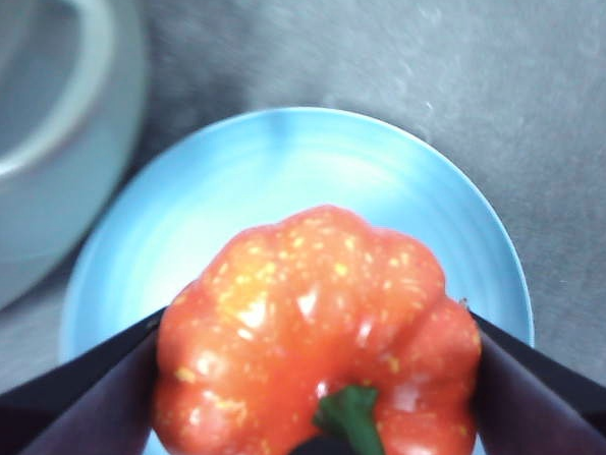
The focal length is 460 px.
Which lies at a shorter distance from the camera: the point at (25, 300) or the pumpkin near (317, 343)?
The pumpkin near (317, 343), I think.

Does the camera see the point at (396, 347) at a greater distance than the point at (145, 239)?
no

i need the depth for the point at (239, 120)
I'd say 21.9 centimeters.

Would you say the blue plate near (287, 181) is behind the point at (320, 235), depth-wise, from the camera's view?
yes

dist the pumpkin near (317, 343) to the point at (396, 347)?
Just about 1.8 centimeters.

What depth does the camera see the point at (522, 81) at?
The point at (522, 81) sits about 24.9 centimeters away.

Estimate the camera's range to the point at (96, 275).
About 21.1 centimeters from the camera.

